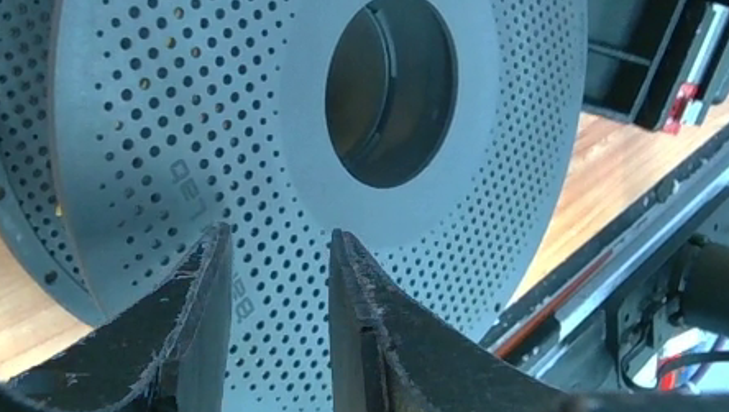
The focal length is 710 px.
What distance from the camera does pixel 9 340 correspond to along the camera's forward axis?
198 mm

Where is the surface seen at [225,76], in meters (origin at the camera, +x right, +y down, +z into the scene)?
(-0.031, -0.029, 0.156)

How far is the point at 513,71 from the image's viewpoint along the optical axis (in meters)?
0.227

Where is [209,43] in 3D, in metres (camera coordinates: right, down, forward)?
(-0.034, -0.036, 0.152)

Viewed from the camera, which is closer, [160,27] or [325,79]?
[160,27]

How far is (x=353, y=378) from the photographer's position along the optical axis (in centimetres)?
9.4

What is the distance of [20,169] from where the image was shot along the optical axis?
0.185m

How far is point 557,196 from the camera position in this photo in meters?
0.256

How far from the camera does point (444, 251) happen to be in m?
0.220

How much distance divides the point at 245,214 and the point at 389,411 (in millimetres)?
101

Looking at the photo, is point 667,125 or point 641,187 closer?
point 667,125

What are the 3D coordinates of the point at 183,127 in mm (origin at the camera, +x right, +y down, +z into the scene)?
(-39, -17, 150)

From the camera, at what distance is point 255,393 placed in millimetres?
179

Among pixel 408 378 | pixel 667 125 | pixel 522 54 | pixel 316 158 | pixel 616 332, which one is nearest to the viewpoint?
pixel 408 378

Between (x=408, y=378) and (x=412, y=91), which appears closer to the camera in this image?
(x=408, y=378)

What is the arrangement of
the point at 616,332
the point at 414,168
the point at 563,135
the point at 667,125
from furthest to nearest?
the point at 616,332 > the point at 667,125 > the point at 563,135 > the point at 414,168

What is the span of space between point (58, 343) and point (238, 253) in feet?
0.269

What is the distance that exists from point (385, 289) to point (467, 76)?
11.8 centimetres

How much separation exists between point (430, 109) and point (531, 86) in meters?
0.044

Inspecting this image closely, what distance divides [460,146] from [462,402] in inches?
5.97

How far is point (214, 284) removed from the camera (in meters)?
0.108

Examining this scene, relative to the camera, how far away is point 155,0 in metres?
0.140
